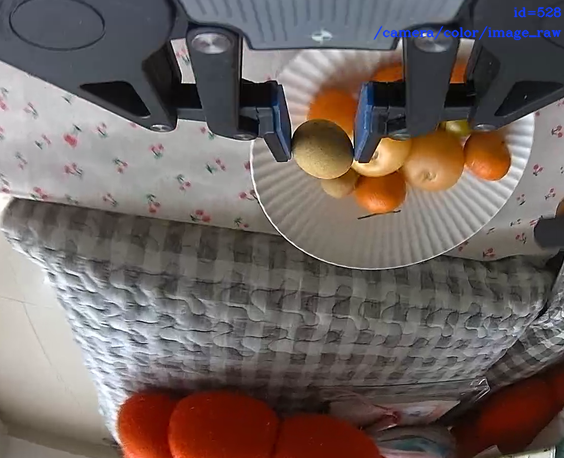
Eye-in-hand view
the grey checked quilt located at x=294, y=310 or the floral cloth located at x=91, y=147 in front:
the floral cloth
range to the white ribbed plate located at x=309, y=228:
11.3 in
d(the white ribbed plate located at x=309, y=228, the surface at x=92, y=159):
7.3 in
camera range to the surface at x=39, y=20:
1.8 in
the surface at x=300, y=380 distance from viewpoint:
14.9 in
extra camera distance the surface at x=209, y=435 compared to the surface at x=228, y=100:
9.3 in
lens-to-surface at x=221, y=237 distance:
12.7 in
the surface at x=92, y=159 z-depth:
10.8 in
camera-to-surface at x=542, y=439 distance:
15.6 in
